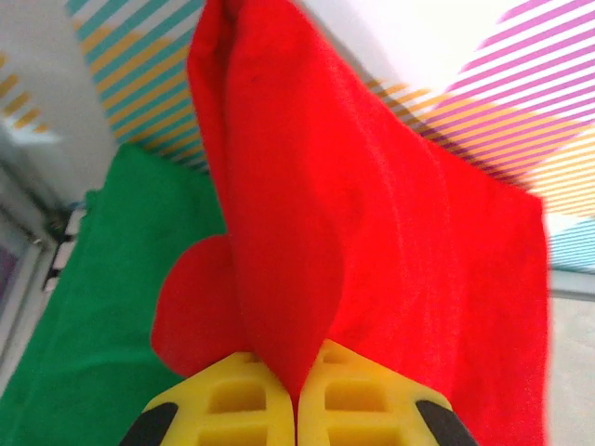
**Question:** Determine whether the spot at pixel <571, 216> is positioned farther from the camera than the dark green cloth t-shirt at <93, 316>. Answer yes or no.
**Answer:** Yes

